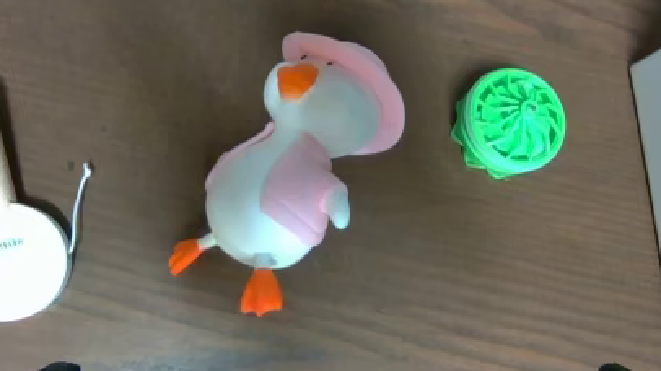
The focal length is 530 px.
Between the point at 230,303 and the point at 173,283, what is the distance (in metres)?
0.028

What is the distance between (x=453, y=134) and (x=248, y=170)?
115 millimetres

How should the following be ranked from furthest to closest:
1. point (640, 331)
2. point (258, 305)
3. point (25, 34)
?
point (640, 331), point (25, 34), point (258, 305)

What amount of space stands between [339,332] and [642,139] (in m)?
0.198

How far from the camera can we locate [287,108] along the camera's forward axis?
223 mm

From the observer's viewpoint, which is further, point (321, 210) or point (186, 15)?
point (186, 15)

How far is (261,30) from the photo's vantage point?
0.887 ft

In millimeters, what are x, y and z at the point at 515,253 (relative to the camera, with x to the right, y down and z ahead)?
(95, 35, 270)

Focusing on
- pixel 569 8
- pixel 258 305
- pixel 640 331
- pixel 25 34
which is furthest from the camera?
pixel 569 8

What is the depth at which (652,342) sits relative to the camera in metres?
0.272

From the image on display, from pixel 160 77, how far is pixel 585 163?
22.5 centimetres

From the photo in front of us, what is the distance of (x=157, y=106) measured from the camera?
0.836 feet

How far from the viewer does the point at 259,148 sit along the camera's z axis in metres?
0.219

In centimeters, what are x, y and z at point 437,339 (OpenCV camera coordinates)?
(5.2, 7.5, 25.5)

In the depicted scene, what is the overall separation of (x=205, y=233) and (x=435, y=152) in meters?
0.122

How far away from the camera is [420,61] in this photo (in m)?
0.281

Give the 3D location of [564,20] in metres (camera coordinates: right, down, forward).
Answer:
(0.131, -0.093, 0.299)

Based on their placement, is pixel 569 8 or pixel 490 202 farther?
pixel 569 8

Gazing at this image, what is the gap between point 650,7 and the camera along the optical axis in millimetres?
310

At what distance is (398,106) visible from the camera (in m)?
0.234

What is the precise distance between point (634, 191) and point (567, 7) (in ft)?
0.359

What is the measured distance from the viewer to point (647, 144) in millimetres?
287

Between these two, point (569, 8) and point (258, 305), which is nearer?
point (258, 305)
